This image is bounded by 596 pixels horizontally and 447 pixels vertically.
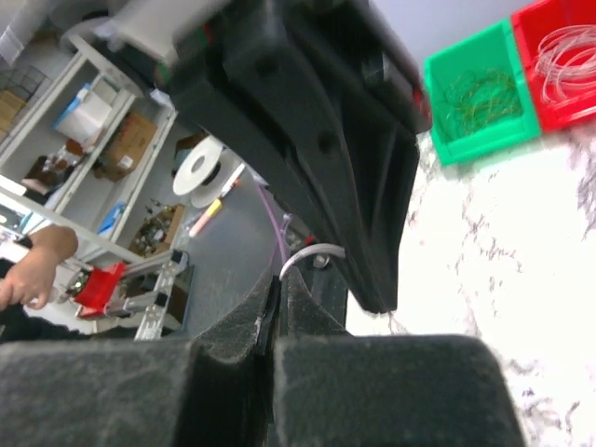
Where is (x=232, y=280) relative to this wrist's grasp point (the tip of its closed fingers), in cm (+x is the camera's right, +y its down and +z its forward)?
(-13.0, 8.9, 57.5)

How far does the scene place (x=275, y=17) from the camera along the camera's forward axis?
98 millimetres

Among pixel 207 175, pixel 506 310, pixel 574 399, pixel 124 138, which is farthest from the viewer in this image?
pixel 124 138

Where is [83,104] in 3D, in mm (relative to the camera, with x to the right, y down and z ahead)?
(-1303, -727, 2162)

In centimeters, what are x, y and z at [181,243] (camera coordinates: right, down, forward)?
(-31.4, 4.5, 95.6)

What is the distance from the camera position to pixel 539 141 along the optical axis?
0.456m

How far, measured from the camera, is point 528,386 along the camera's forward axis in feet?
1.100

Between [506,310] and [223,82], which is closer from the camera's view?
[223,82]

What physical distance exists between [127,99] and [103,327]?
5.965ft

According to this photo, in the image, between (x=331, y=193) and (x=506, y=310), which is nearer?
(x=331, y=193)

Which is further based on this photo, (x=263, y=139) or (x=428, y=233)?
(x=428, y=233)

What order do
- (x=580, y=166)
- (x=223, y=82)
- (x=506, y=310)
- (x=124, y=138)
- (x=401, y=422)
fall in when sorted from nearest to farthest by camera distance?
(x=401, y=422) → (x=223, y=82) → (x=506, y=310) → (x=580, y=166) → (x=124, y=138)

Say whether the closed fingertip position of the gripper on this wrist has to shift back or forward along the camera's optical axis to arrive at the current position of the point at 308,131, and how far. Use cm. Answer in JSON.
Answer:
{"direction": "back", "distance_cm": 2.7}

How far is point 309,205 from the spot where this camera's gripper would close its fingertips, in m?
0.030

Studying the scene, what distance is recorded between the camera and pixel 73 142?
2.196 m

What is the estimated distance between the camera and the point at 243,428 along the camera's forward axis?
0.198 feet

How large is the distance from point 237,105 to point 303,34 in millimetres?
30

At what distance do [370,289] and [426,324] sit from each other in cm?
31.4

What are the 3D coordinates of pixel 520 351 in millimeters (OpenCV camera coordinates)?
(215, 123, 354)

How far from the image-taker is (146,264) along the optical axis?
0.972 m

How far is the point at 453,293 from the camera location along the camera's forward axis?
1.401 ft

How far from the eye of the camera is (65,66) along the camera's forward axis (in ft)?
7.233

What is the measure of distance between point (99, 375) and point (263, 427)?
4.7 cm

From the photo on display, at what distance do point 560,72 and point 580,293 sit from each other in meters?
0.306

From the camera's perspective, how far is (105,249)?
6.538 feet

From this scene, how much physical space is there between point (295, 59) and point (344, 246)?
0.238ft

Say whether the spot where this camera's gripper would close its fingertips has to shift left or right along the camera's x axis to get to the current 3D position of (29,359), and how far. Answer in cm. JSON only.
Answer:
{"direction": "left", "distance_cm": 1.9}
